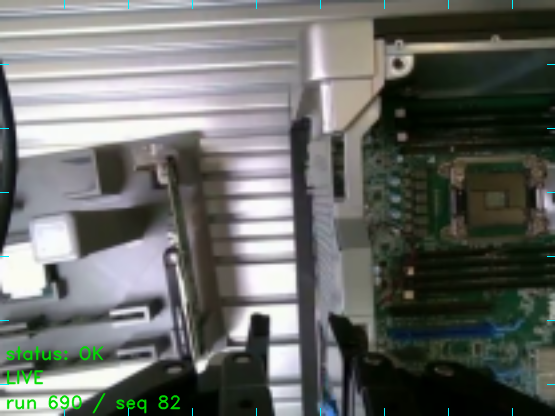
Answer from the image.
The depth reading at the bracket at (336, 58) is 8.2 in.
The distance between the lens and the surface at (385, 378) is 3.9 in.
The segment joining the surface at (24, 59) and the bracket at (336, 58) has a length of 12.8 in.
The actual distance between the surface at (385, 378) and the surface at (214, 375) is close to 1.8 in.
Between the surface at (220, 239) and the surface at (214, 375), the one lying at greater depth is the surface at (220, 239).
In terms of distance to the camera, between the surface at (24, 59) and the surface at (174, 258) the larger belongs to the surface at (24, 59).
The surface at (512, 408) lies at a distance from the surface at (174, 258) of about 9.8 in.
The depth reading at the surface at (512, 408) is 3.3 in.
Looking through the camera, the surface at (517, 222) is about 14.2 in away.
